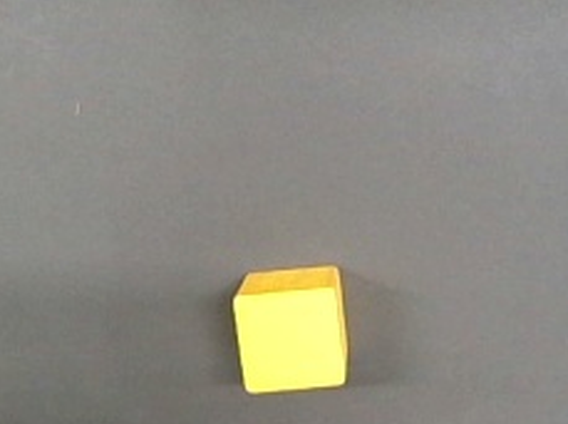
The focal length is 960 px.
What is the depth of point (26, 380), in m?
0.54
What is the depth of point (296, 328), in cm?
47.0
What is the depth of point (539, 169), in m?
0.50
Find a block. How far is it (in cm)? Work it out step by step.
Position in the image: (288, 313)
Edge pixels: (285, 272), (296, 388)
Size in pixels = √((296 − 285)² + (388 − 272)²) = 117 px
Actual size ≈ 5.9 cm
Distance = focal length × actual size ÷ size in pixels = 960 × 5.9 ÷ 117 = 48.4 cm
